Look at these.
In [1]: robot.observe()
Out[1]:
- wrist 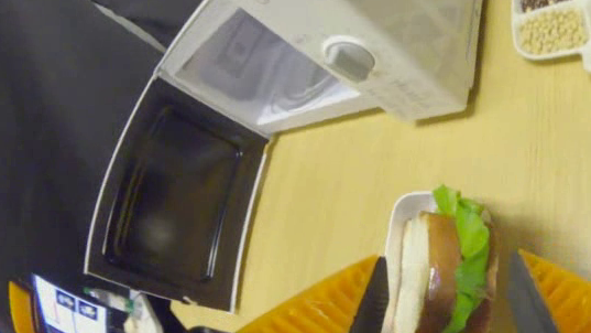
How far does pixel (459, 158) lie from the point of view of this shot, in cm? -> 29.8 centimetres
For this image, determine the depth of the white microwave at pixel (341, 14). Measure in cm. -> 22.5 centimetres
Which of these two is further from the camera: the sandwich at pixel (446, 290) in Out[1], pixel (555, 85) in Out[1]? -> pixel (555, 85) in Out[1]
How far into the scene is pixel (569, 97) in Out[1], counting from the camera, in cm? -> 22.1 centimetres
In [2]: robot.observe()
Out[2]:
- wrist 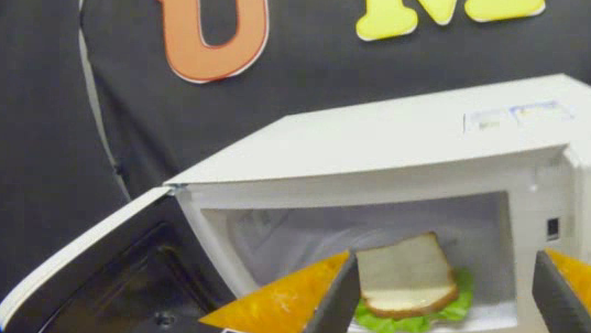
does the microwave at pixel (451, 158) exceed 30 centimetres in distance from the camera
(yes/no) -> no
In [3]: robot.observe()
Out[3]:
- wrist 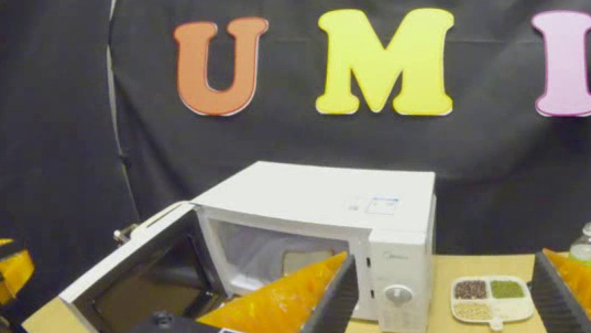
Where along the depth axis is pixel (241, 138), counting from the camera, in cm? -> 101.3 centimetres
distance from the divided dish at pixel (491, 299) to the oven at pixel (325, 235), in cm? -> 37.0 centimetres
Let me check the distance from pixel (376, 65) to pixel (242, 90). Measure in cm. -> 38.2 centimetres
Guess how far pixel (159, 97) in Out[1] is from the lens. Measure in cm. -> 50.9 centimetres
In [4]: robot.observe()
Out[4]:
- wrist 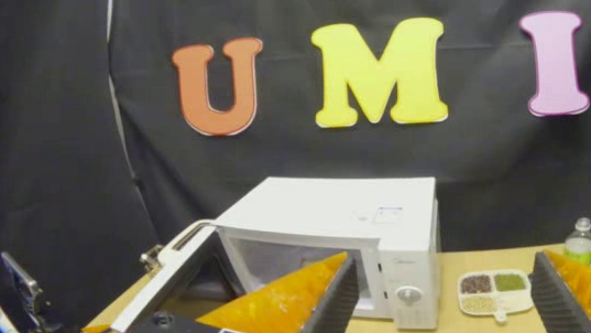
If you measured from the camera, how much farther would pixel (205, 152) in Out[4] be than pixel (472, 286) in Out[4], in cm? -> 44.6 centimetres
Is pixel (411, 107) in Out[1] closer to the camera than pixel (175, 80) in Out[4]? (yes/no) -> yes
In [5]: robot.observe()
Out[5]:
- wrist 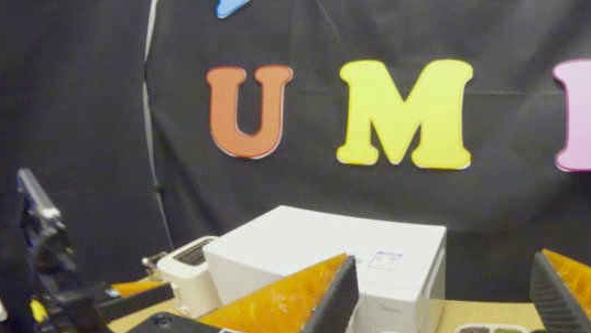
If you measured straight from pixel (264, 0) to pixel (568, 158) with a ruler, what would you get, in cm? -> 100.2 centimetres
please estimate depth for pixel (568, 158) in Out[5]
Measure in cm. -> 64.5 centimetres
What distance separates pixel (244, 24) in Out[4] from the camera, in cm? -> 95.6 centimetres
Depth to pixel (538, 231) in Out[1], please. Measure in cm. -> 20.7 centimetres
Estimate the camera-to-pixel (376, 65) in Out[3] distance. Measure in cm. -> 84.4 centimetres
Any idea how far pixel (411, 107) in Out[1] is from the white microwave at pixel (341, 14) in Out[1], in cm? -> 12.9 centimetres
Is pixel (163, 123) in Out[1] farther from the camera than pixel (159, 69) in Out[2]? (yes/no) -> no
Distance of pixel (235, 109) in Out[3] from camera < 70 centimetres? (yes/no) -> no
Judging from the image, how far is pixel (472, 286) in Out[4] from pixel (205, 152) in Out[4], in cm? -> 87.1 centimetres
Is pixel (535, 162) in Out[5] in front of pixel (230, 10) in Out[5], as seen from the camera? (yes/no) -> yes
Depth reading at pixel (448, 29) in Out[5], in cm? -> 76.0 centimetres
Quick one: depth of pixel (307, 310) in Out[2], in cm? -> 11.3 centimetres
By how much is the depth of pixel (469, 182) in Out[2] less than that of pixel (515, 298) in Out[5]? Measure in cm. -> 57.7 centimetres
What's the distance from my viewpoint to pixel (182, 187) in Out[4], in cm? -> 119.7 centimetres
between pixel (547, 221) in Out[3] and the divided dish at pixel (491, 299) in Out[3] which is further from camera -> pixel (547, 221) in Out[3]
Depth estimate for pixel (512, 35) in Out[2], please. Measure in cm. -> 48.3 centimetres
